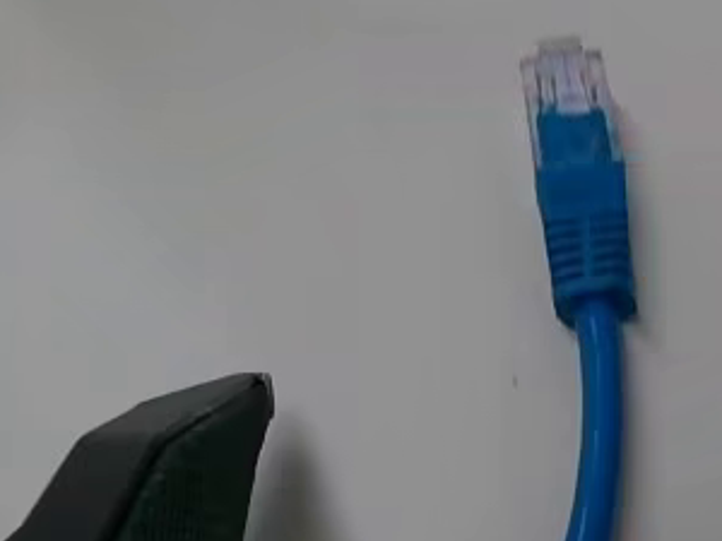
The camera sees the spot at [347, 518] at a depth of 109 mm.
The camera depth at the spot at [631, 135] is 136 mm.
From the lens, the spot at [133, 465] is about 75 mm away.
Of the spot at [111, 537] and the spot at [475, 448], the lower depth value goes to the spot at [111, 537].
From the viewpoint of this photo, the spot at [215, 470] is 86 mm away.
A straight line from the spot at [631, 135] to the spot at [347, 518] would be 69 mm long.
As the crow flies, the spot at [111, 537] to the spot at [215, 470] is 18 mm.
